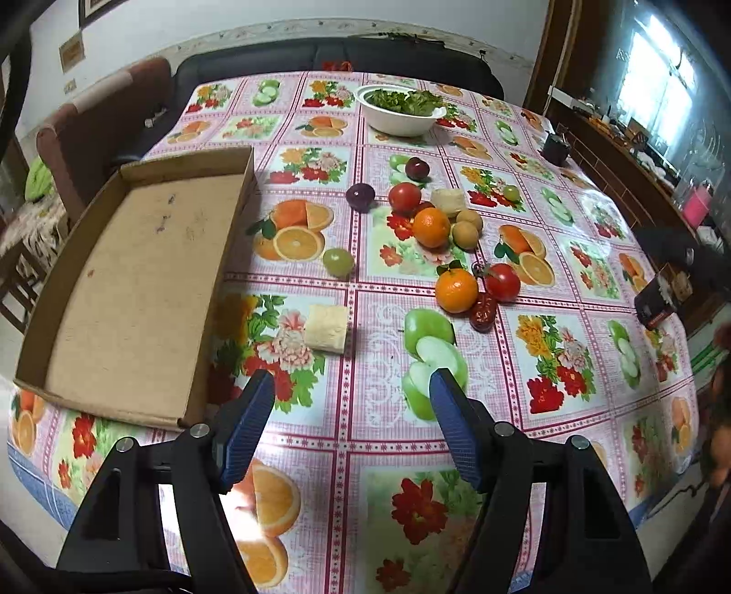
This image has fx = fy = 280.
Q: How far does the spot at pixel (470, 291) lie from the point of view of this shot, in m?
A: Approximately 0.192 metres.
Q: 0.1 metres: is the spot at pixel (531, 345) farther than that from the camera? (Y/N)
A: Y
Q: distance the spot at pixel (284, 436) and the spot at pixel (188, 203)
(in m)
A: Best guess: 0.260 metres.
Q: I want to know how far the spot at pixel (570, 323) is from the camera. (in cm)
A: The depth is 21.4 centimetres.
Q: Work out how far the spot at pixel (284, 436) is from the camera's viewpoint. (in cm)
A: Roughly 15.4 centimetres from the viewpoint.
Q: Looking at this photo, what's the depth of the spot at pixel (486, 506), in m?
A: The depth is 0.046 metres.
